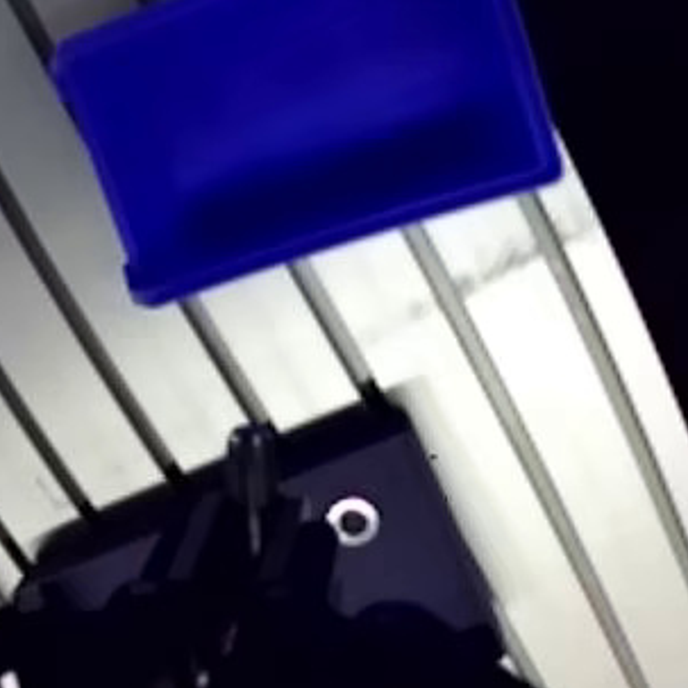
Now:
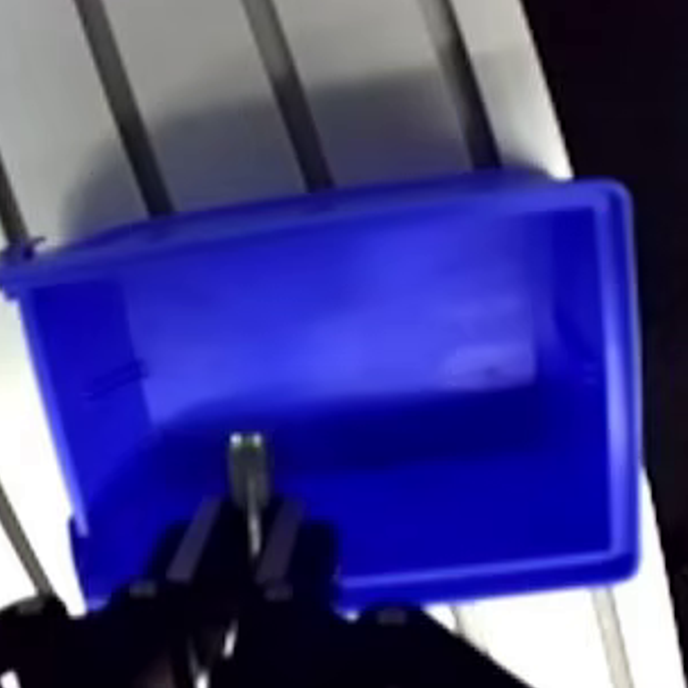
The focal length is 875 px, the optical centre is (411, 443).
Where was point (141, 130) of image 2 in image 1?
out of view
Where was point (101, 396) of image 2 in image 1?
[140, 164]
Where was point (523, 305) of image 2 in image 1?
[448, 48]
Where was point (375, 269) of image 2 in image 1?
[333, 41]
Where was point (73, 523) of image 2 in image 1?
[128, 266]
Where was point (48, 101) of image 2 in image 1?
out of view
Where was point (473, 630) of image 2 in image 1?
[465, 325]
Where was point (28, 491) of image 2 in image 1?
[85, 276]
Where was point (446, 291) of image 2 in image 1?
[388, 48]
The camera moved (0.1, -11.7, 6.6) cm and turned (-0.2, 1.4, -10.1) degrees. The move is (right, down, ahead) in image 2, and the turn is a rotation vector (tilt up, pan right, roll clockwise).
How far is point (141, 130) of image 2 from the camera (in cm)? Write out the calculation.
In image 1: out of view, so can't triangulate
Depth by eye ≈ 25.3 cm
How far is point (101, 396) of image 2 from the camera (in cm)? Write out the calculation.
In image 1: (140, 164)
Lens distortion: too large to triangulate
Depth by eye ≈ 26.0 cm
